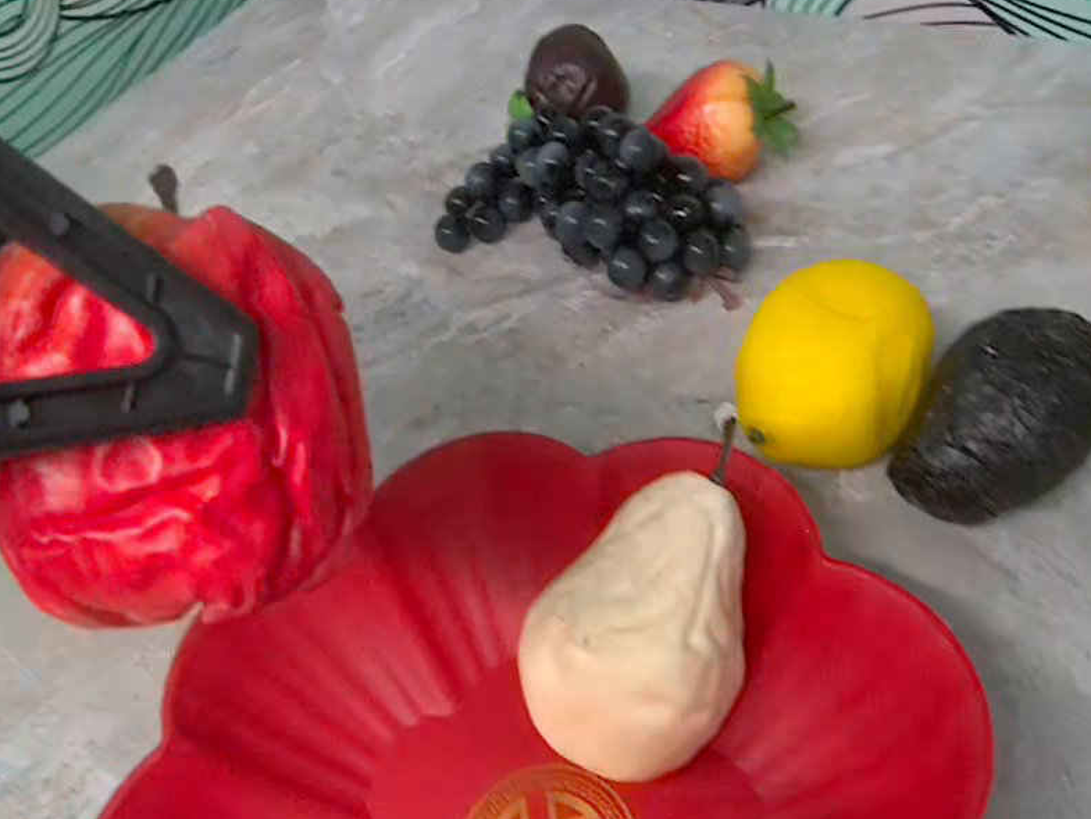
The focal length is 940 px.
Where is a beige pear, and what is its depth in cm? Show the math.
Pixel: (638, 634)
Edges: (552, 747), (744, 537)
Apparent span = √((744 − 552)² + (747 − 537)²) = 285 px
Actual span ≈ 8.1 cm
Depth = focal length × actual span ÷ apparent span = 940 × 8.1 ÷ 285 = 26.7 cm
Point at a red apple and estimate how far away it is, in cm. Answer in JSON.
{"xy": [173, 448], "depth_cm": 14.5}
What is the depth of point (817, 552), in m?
0.286
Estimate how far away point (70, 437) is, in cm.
13.3
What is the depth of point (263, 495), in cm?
15.0
